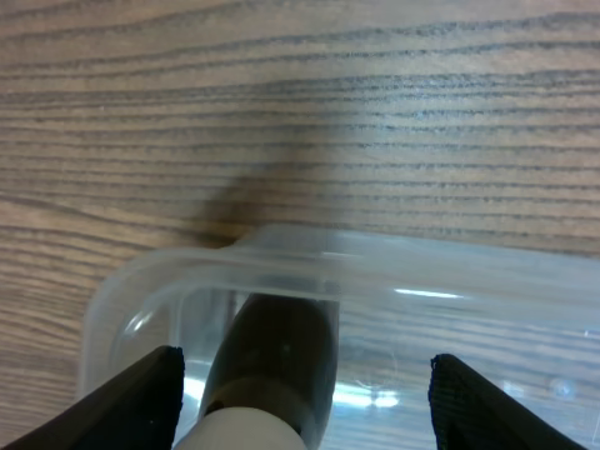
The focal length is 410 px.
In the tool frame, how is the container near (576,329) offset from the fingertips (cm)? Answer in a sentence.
The fingertips will meet the container near (576,329) after a gripper-frame move of 11.8 cm right, 4.4 cm down and 6.6 cm forward.
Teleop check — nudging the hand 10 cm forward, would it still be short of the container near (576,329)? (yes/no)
No
